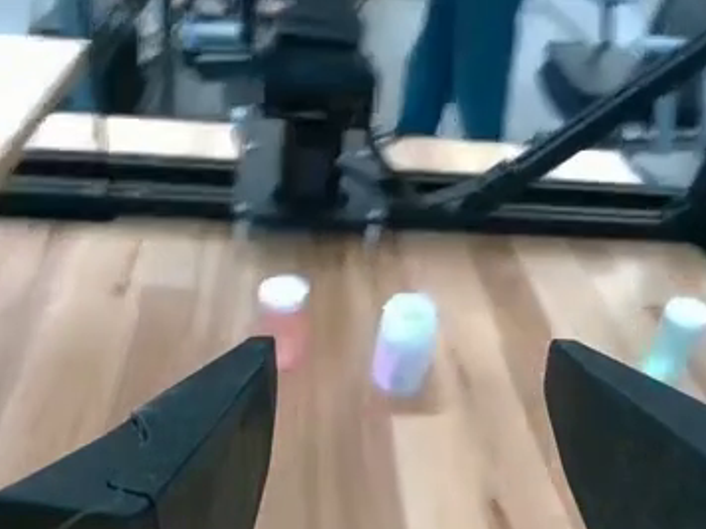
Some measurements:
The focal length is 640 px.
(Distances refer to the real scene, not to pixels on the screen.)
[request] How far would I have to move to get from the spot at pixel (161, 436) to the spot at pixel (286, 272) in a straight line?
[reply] 0.423 m
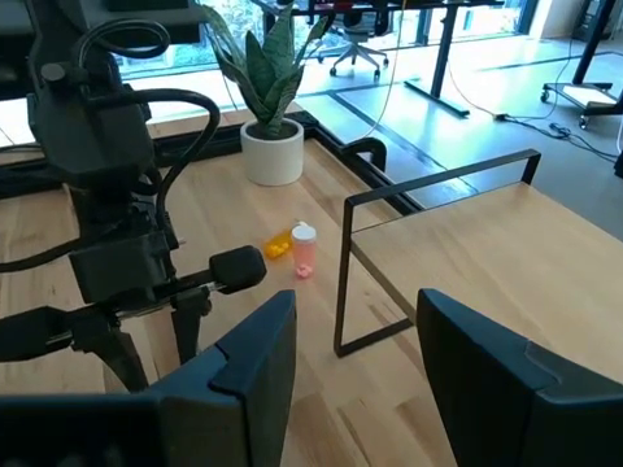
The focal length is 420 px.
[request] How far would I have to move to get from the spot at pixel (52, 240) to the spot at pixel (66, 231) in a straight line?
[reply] 0.021 m
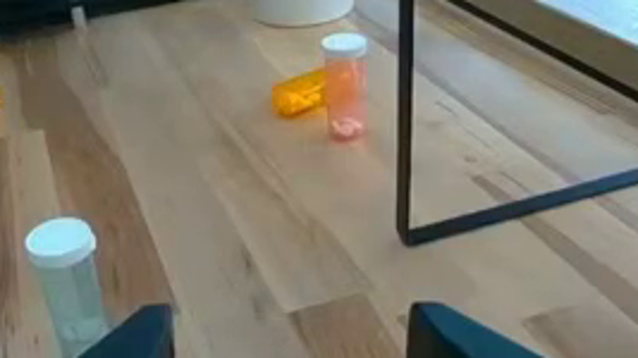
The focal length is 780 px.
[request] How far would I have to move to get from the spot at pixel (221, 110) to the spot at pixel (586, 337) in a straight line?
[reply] 0.290 m
